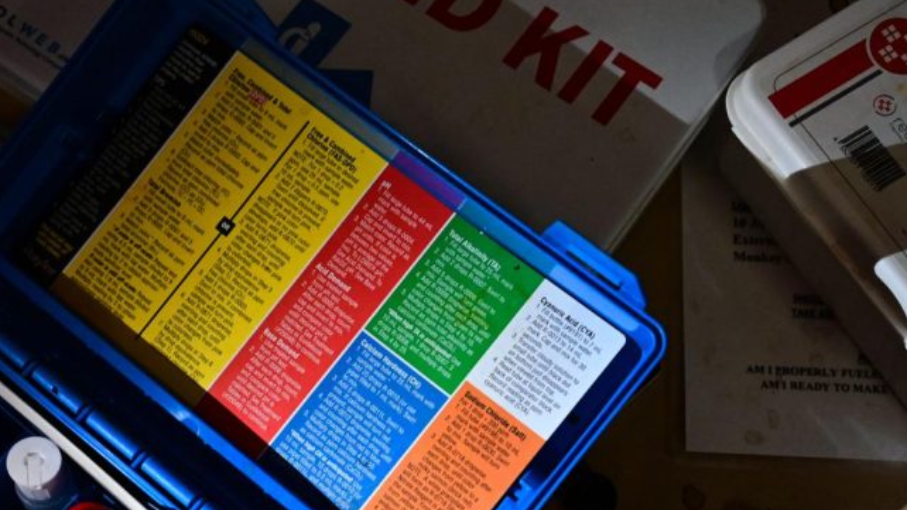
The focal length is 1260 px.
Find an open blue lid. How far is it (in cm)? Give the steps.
Pixel: (287, 314)
Edge pixels: (28, 115), (537, 507)
Size in pixels = sqrt((537 - 28)^2 + (507 - 115)^2) = 642 px
Actual size ≈ 25.5 cm
Distance from the camera = focal length * actual size / size in pixels = 1260 * 25.5 / 642 = 50.0 cm
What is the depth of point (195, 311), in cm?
50.4
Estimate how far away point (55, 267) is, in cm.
50.8
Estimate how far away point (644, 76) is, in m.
0.543
